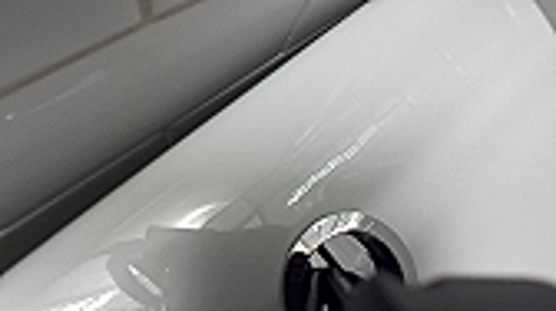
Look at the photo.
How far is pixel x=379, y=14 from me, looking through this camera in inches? About 7.2 inches.
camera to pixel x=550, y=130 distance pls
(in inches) About 7.3 inches.
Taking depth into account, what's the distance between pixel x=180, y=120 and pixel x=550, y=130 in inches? About 8.9 inches.
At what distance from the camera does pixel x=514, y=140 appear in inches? About 7.2 inches.
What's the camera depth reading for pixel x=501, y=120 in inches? About 7.3 inches.
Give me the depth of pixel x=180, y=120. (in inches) About 6.4 inches.
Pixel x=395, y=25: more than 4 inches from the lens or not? Yes.
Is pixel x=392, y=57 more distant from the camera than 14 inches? No.
